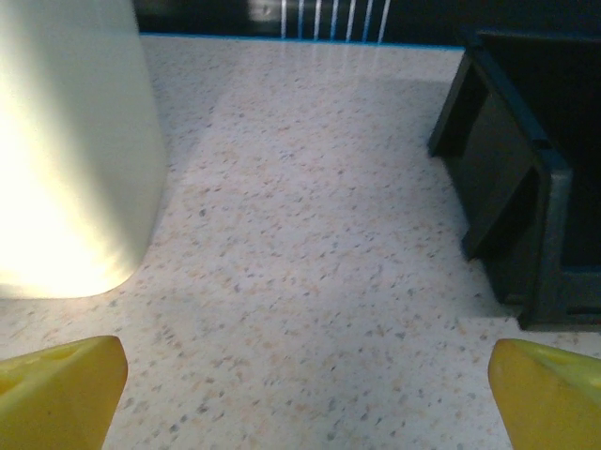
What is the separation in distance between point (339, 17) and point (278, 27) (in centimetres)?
6.8

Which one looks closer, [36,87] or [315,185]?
[36,87]

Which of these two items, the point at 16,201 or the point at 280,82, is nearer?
the point at 16,201

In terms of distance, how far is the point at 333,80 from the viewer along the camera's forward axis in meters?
0.333

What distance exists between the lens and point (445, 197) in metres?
0.239

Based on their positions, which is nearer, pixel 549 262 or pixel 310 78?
pixel 549 262

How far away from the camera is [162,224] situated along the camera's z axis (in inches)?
8.35

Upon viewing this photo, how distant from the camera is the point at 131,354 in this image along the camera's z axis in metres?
0.163

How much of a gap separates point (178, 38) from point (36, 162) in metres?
0.308

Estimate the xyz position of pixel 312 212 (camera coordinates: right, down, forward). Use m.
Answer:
(0.007, -0.007, 0.225)

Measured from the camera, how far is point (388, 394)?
0.158m

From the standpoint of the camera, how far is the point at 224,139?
267 mm

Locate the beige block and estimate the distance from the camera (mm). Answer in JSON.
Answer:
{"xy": [66, 142], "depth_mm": 126}

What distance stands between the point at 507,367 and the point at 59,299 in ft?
0.627

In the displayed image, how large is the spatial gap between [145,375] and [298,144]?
0.585 feet

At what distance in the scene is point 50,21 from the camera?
112 millimetres

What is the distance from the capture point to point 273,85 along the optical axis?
12.65 inches

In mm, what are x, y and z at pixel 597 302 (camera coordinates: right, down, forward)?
(124, 33, 151)
